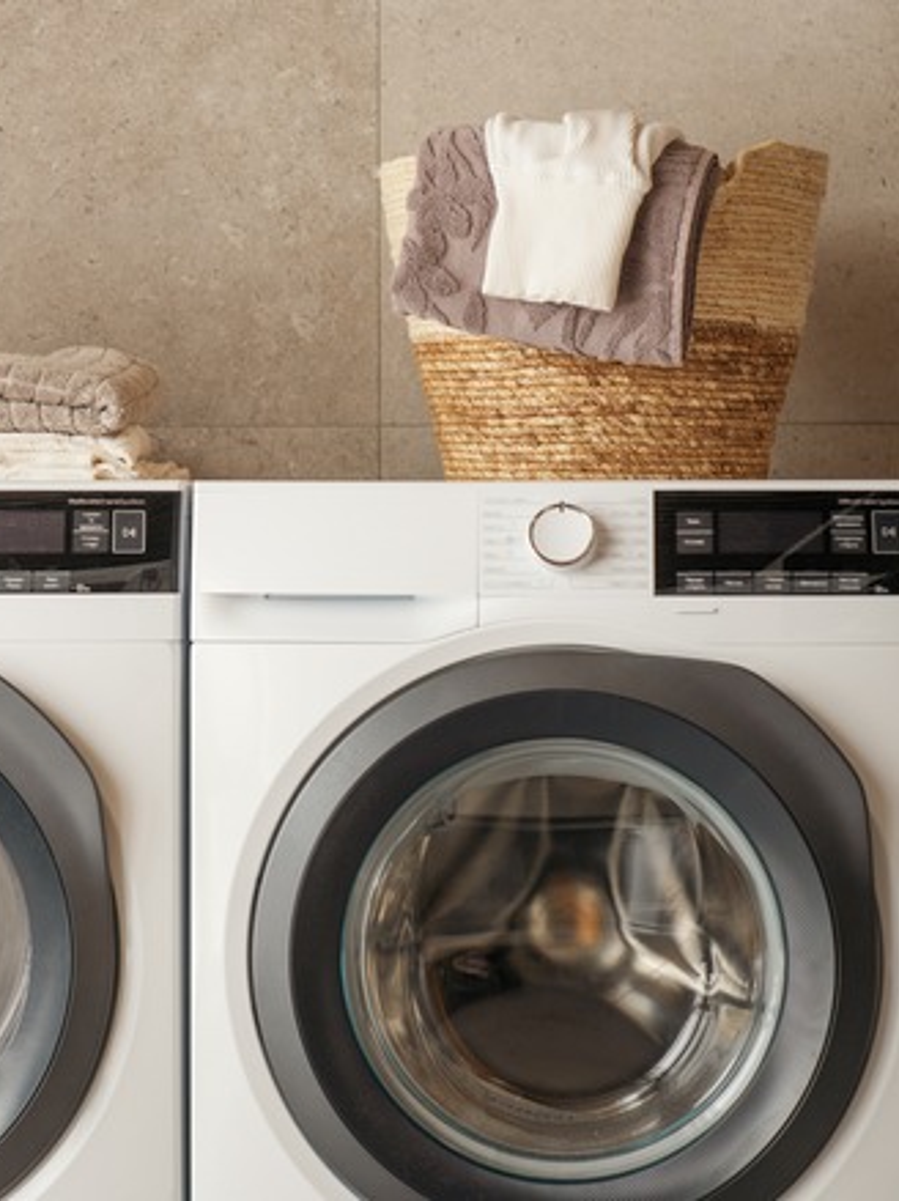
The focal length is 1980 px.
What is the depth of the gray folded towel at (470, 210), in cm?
185.3
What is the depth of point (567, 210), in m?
1.82
